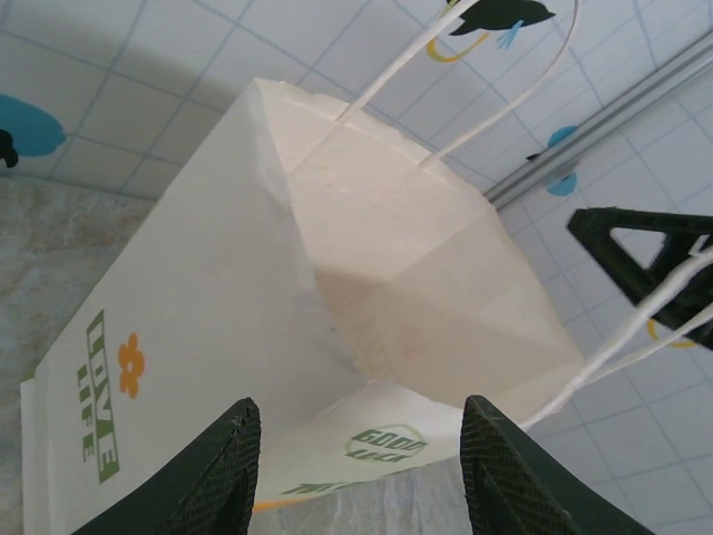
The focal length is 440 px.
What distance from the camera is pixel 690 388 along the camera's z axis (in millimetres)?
563

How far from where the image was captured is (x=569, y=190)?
2.217 ft

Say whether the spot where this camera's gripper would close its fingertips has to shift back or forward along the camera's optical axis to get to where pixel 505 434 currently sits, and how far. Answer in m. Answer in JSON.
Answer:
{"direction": "back", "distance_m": 0.022}

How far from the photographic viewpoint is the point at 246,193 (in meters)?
0.15

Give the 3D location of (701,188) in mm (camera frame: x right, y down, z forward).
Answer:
(459, -107, 573)

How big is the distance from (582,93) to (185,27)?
503 mm

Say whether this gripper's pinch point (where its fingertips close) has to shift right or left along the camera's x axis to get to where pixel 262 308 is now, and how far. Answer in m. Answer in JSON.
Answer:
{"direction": "left", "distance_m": 0.030}

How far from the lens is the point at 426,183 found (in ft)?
0.88

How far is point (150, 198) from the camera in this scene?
1.517 feet

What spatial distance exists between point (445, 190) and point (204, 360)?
0.19 m

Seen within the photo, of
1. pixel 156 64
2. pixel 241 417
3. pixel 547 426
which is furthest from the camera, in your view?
pixel 547 426

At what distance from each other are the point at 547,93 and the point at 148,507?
0.62m

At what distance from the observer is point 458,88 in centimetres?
48.6

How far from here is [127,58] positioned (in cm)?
32.4

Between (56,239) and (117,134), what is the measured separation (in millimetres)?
104

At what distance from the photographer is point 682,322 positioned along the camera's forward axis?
0.713ft

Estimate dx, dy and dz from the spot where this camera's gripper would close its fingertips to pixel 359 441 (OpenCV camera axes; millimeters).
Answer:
(0, 18, 33)

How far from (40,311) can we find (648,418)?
0.71 meters

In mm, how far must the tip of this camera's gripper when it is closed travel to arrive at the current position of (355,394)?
13

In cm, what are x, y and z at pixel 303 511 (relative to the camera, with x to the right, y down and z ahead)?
(-4.4, 20.8, 37.3)

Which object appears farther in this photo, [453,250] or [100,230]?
[100,230]

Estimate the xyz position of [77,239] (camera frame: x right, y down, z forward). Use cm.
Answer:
(-23.0, -2.5, 35.9)

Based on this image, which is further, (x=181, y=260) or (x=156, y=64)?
(x=156, y=64)

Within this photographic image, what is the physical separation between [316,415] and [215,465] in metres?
0.05

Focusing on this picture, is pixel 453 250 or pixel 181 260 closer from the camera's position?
pixel 181 260

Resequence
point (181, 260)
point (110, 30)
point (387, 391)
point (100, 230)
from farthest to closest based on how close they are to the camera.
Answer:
point (100, 230), point (110, 30), point (181, 260), point (387, 391)

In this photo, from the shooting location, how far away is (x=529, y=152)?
0.66 metres
